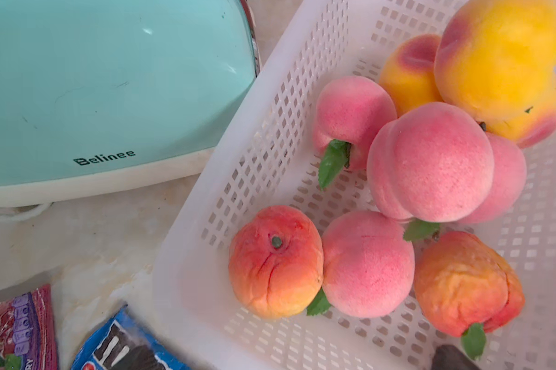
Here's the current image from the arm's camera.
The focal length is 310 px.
The estimated depth of the wrinkled orange-red peach seen at x=275, y=252 from the camera is 7.8 inches.
For the wrinkled orange-red peach seen at x=275, y=252, the width is 2.4 inches.
